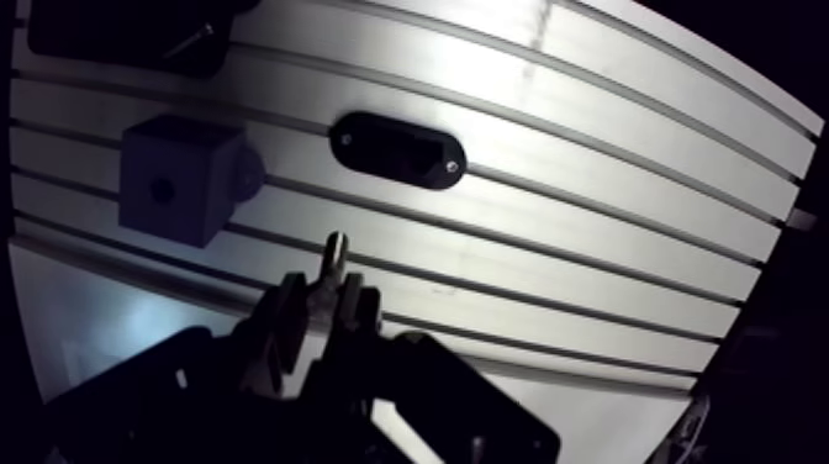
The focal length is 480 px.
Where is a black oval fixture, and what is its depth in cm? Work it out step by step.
Location: (384, 147)
Edges: (328, 132), (466, 168)
Apparent size = √((466 - 328)² + (168 - 132)²) = 143 px
True size ≈ 10.6 cm
Distance from the camera = focal length × true size / apparent size = 480 × 10.6 / 143 = 35.6 cm
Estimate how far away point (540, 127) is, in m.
0.358
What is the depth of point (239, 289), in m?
0.414
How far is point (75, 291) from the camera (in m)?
0.398
